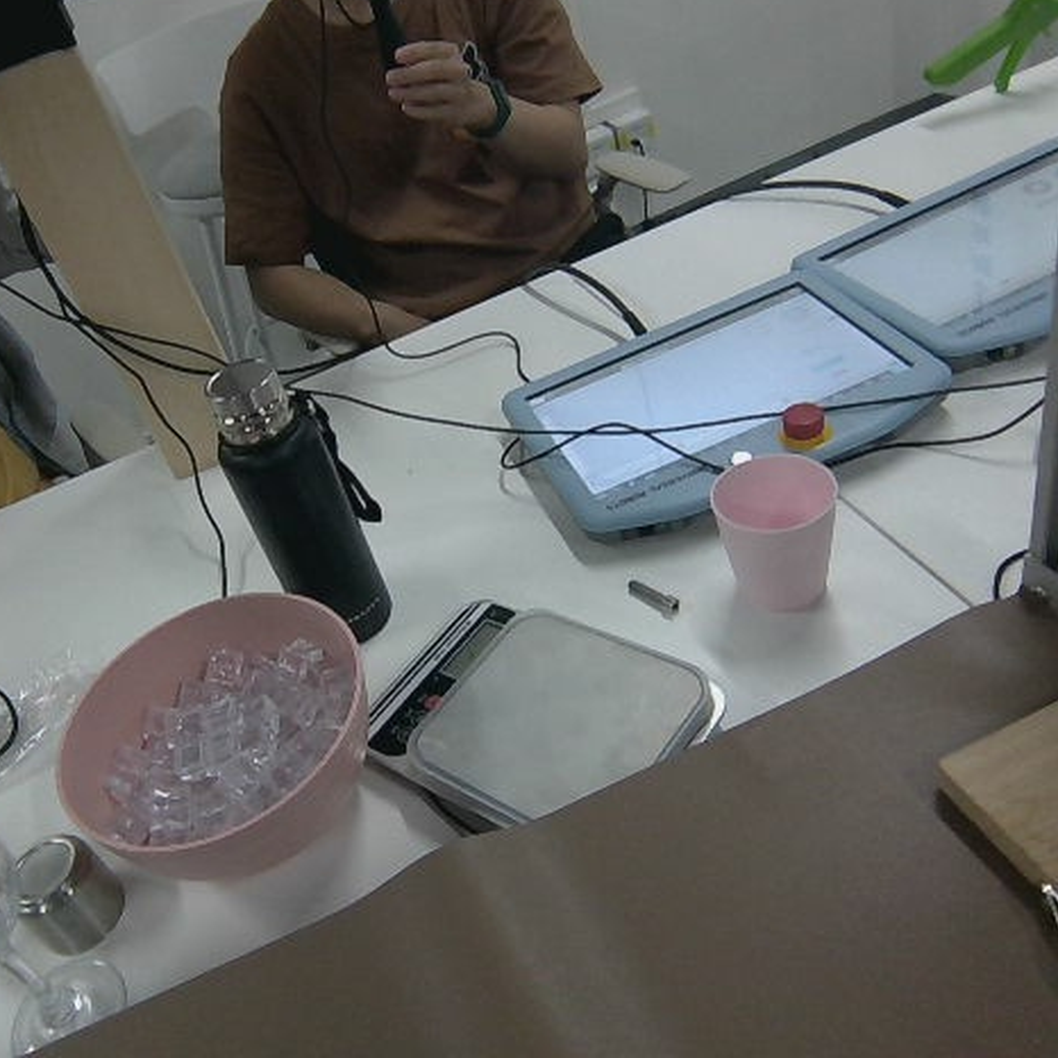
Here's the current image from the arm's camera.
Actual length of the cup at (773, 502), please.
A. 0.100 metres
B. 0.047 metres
A. 0.100 metres
